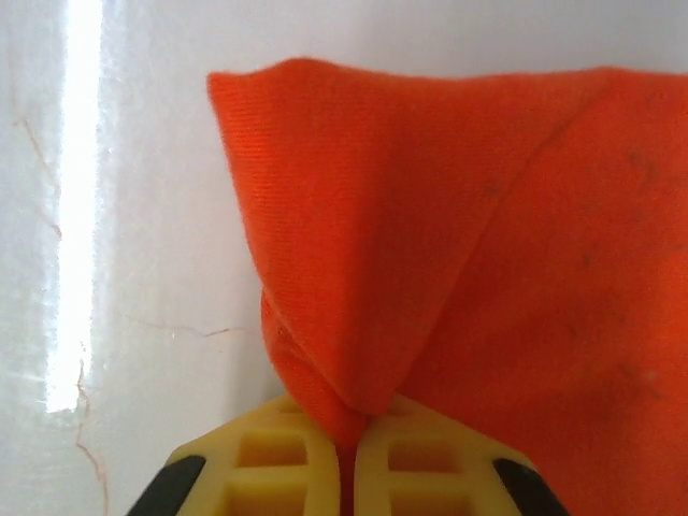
| point (x=514, y=344) camera depth | 99 millimetres |
| camera range to point (x=659, y=342) | 105 millimetres |
| point (x=108, y=390) → point (x=145, y=172) length | 49 millimetres |
| closer: point (x=638, y=91) or point (x=392, y=201) | point (x=392, y=201) |
| depth of point (x=108, y=390) | 93 millimetres |
